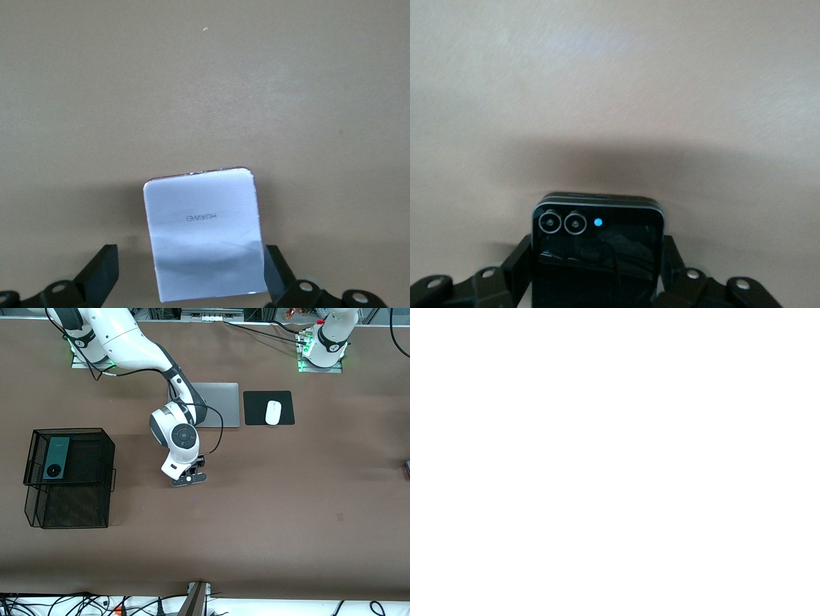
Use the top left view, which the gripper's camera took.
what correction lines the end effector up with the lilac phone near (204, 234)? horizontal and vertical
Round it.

Right: 1 cm, then up: 1 cm.

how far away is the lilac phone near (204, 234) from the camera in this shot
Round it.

16 cm.

